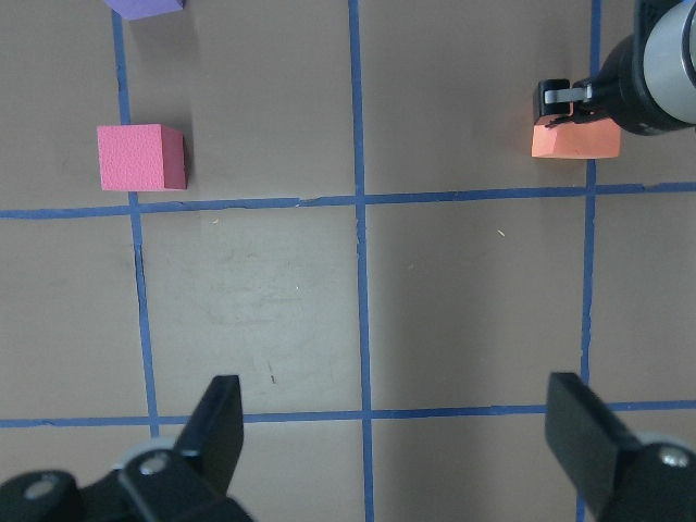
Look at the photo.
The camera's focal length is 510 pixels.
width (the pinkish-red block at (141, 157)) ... 0.078 meters
